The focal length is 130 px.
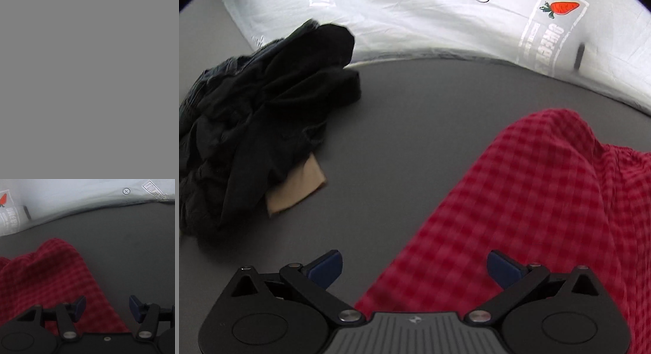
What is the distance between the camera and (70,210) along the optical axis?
44.5 cm

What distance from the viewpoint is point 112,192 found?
407mm

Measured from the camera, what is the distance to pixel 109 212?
42.1cm

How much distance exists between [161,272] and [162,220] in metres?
0.216

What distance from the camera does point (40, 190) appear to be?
358mm

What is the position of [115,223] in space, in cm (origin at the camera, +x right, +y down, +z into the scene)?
(8.1, -13.2, 36.9)

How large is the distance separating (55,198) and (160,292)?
0.426 metres

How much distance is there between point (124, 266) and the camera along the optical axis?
0.260 meters

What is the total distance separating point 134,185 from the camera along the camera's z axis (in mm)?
380

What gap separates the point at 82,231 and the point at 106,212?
0.131 meters

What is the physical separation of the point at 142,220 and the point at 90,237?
17.7 centimetres

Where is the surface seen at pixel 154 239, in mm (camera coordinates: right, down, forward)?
(171, -72, 295)

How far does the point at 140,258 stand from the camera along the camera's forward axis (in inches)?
10.39

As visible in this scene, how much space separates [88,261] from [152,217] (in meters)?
0.267

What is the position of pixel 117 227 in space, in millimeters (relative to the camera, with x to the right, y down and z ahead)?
(85, -114, 353)

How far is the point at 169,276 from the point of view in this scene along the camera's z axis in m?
0.220

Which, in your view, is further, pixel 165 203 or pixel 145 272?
pixel 165 203

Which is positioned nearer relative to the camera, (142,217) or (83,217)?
(142,217)

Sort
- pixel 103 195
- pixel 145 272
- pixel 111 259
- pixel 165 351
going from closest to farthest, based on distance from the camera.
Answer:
pixel 165 351
pixel 145 272
pixel 111 259
pixel 103 195

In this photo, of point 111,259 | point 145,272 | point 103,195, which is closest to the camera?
point 145,272

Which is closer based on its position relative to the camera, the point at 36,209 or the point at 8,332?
the point at 8,332

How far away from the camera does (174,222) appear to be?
32.6 cm

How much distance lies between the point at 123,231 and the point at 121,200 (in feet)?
0.608
